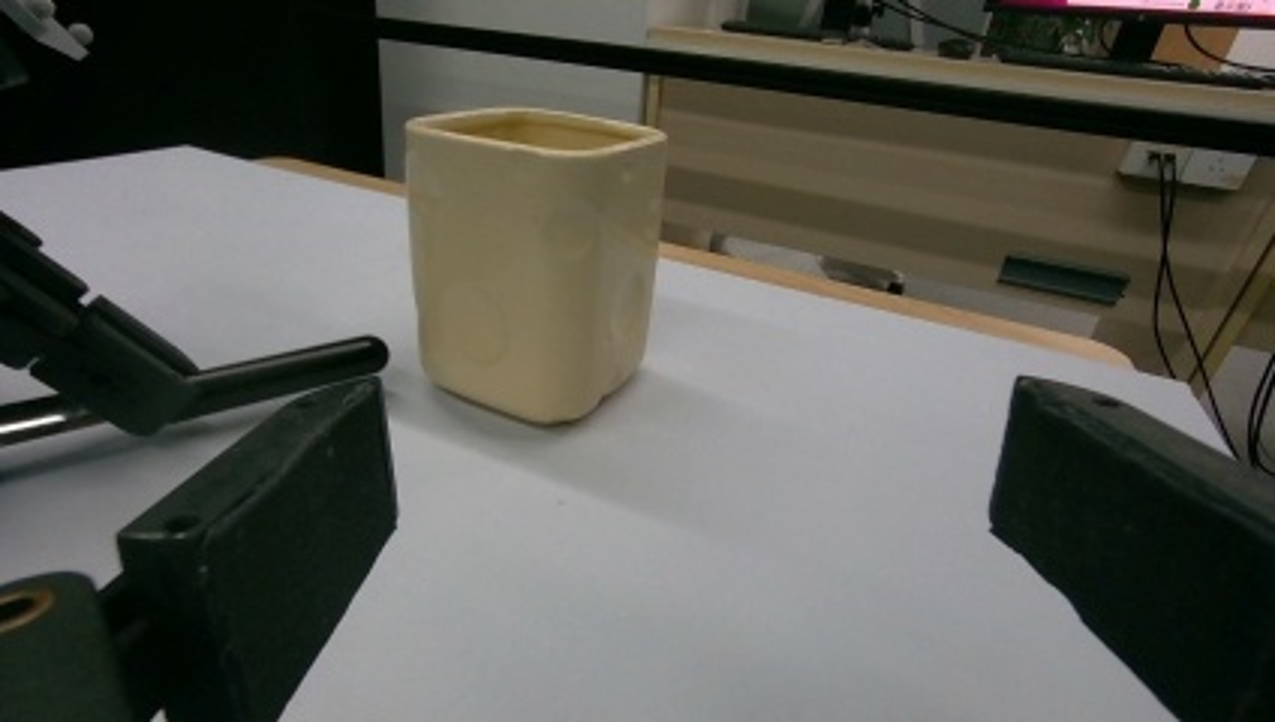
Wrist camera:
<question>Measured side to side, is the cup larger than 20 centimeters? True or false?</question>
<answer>false</answer>
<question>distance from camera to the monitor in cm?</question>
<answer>133.6 centimeters</answer>
